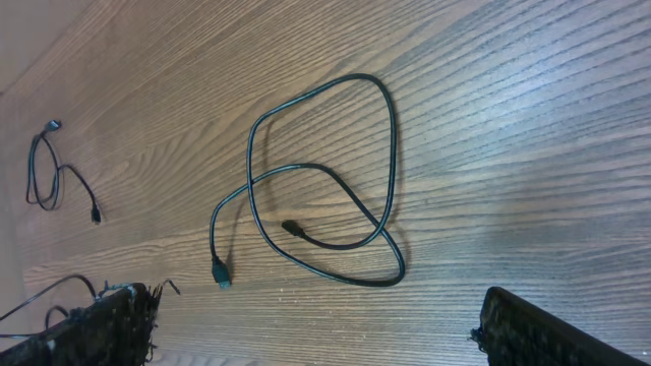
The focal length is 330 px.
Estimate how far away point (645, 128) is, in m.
0.202
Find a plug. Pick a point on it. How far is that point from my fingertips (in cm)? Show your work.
Where the fingertips would meet: at (321, 302), depth ≈ 9.5 cm
Plug: at (220, 269), depth ≈ 37.7 cm
Forward = object depth - fingertip depth = 37.7 - 9.5 = 28.2 cm
Right of the fingertips ≈ -11.7 cm
Down from the fingertips ≈ 6.7 cm
Distance = sqrt(forward^2 + right^2 + down^2) = sqrt(28.2^2 + (-11.7)^2 + 6.7^2) = 31.3 cm
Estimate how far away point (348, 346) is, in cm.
31.6
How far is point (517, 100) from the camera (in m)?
0.235
